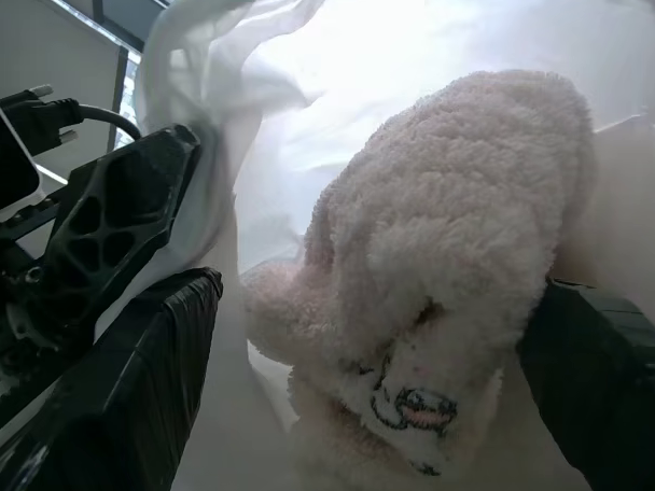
> Looking at this photo, what's the depth of the surface at 296,460 (cm)? A rough figure will do. Use a full sentence.
The distance from the camera to the surface at 296,460 is 11 centimeters.
> Looking at this photo, what's the depth of the fluffy pale pink towel near 450,254 (cm)? A rough figure will do. Use a full sentence.
The distance from the camera to the fluffy pale pink towel near 450,254 is 7 centimeters.
> Looking at this photo, what's the depth of the surface at 580,350 (cm)? A rough figure will do. Use a full sentence.
The distance from the camera to the surface at 580,350 is 7 centimeters.
